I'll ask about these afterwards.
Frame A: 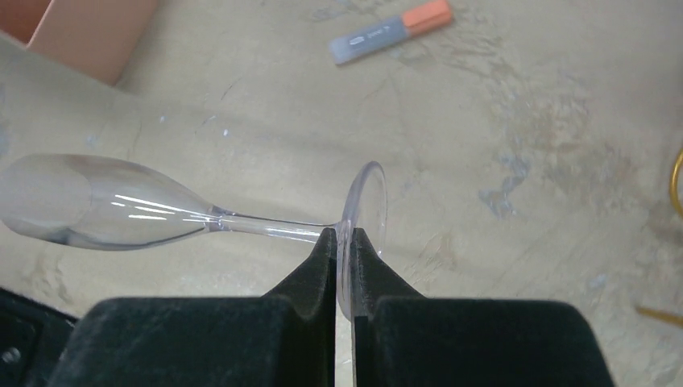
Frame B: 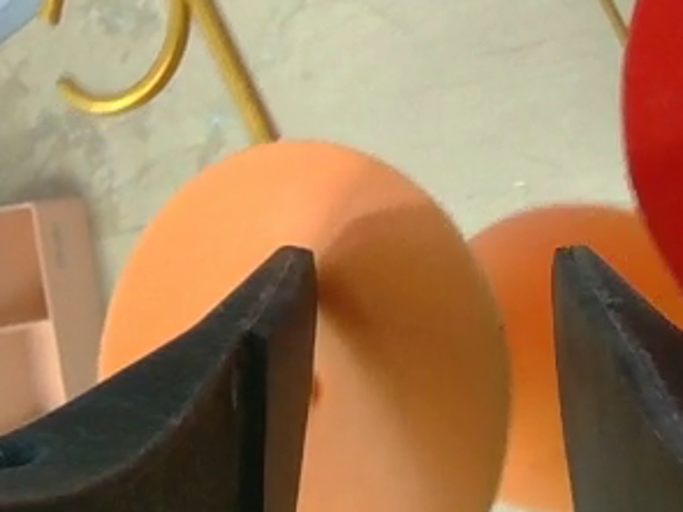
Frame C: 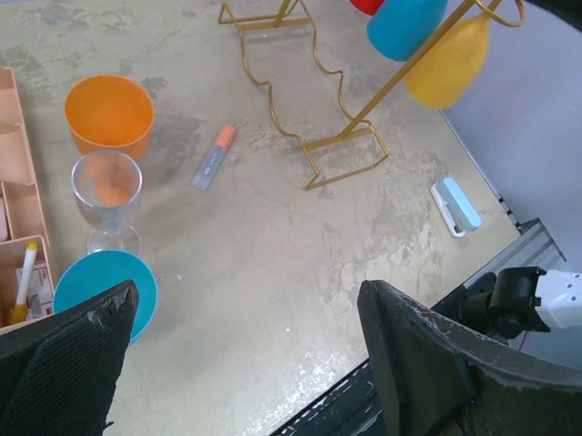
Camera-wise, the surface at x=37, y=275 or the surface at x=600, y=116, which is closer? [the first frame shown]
the surface at x=600, y=116
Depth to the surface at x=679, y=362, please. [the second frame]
~96 mm
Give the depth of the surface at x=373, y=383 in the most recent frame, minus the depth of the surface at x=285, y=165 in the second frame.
405 mm
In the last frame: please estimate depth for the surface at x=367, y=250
~636 mm
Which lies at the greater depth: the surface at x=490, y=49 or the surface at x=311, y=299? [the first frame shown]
the surface at x=490, y=49
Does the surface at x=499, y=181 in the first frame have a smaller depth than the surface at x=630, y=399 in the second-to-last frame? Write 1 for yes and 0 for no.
0
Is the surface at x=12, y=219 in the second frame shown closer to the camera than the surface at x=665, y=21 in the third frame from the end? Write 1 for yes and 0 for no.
0
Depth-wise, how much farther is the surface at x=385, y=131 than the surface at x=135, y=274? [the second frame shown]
~394 mm
